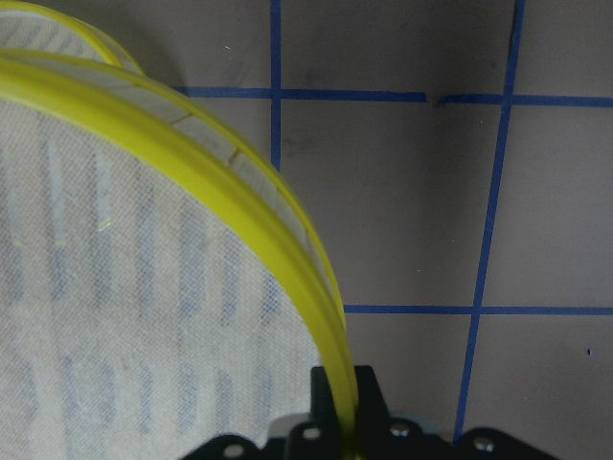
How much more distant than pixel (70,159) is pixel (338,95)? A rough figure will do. Pixel (338,95) is 325 millimetres farther back.
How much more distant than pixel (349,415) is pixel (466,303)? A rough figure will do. Pixel (466,303) is 393 millimetres farther back.
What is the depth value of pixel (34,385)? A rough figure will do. About 154 millimetres from the camera.
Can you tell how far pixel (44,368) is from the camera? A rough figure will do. Maybe 152 millimetres.
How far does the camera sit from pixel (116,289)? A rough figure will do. Maybe 142 millimetres.
